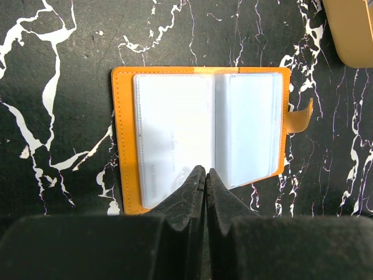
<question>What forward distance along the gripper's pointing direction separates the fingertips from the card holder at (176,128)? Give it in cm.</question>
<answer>roughly 4.1 cm</answer>
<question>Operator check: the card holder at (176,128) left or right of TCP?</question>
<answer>left</answer>
